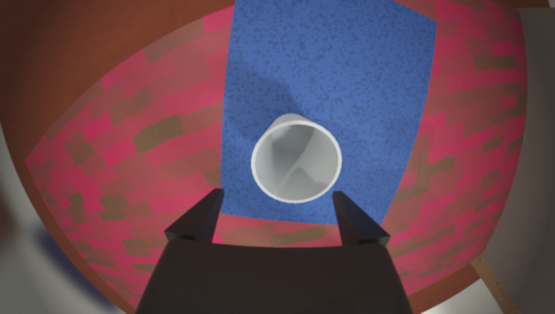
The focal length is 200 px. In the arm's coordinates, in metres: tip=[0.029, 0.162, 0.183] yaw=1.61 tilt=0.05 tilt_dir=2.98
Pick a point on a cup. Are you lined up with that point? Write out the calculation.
Cup: pixel (296, 159)
Going straight down, the gripper lands at: (278, 134)
Error right in the picture ~ 0.023 m
Error up in the picture ~ -0.029 m
Picture right, in the arm's axes = (cos(yaw), sin(yaw)) = (cos(1.61), sin(1.61)) = (-0.039, 0.999)
Picture up, in the arm's axes = (-sin(yaw), cos(yaw)) = (-0.999, -0.039)
Move = error right * picture right + error up * picture up = 0.023 * (-0.039, 0.999) + (-0.029) * (-0.999, -0.039) = (0.028, 0.024) m
New position = tip + move = (0.029, 0.162) + (0.028, 0.024) = (0.057, 0.186) m
Length of the move = sqrt(0.028**2 + 0.024**2) = 0.037 m
Lined up (within 0.02 m)? 0.037 >= 0.02, so no
